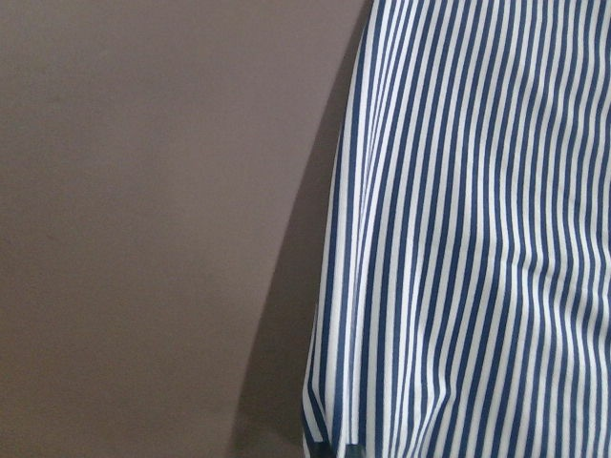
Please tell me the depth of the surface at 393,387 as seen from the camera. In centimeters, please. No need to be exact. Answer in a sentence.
In this image, the depth of the surface at 393,387 is roughly 19 centimeters.
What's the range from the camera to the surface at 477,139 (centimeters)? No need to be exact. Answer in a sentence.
The depth of the surface at 477,139 is 23 centimeters.
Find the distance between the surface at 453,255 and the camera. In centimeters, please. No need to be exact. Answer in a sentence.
From where the picture was taken, the surface at 453,255 is about 22 centimeters away.
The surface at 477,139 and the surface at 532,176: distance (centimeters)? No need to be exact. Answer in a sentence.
distance from the surface at 477,139 to the surface at 532,176 is roughly 4 centimeters
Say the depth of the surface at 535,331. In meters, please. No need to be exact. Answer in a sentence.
The camera is separated from the surface at 535,331 by 0.21 meters.
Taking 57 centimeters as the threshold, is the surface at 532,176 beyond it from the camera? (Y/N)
N
